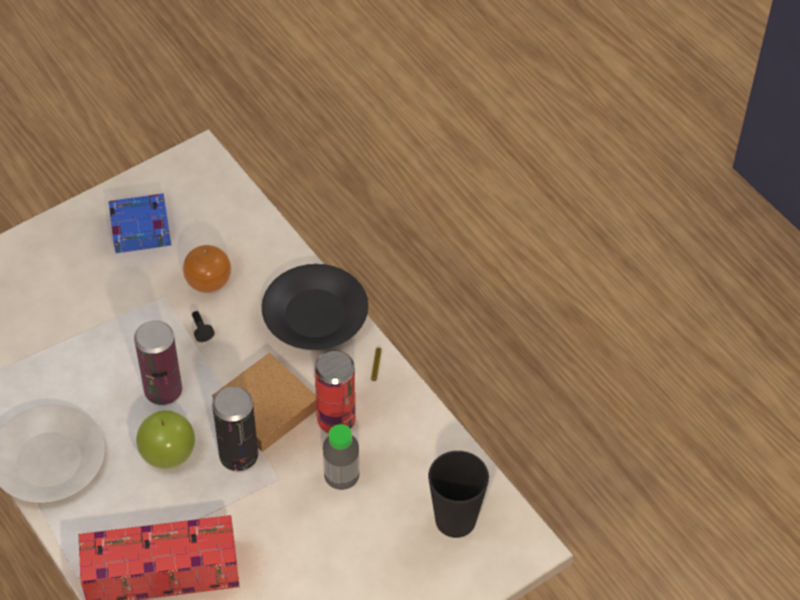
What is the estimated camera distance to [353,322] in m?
2.561

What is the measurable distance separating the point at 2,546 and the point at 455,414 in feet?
2.696

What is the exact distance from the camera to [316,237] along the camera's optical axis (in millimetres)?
3485

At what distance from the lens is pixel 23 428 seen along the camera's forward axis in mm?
2451

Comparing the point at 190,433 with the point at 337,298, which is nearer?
the point at 190,433

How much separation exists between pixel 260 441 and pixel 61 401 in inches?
11.45

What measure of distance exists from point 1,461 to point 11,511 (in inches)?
28.91

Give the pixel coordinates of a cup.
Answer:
[457,485]

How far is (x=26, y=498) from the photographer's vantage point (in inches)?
93.57

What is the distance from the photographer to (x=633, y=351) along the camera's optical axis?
333.3cm

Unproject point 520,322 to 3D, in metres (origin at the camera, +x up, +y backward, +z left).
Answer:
(-0.042, -3.370, -0.224)

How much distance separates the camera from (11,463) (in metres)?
2.424

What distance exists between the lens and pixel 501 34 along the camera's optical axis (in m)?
3.811

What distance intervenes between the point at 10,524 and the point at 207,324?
0.777 metres

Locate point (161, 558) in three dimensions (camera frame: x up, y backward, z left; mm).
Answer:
(-324, -2272, 299)

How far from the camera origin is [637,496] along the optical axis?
315.1 cm

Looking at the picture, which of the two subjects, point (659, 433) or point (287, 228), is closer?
point (287, 228)
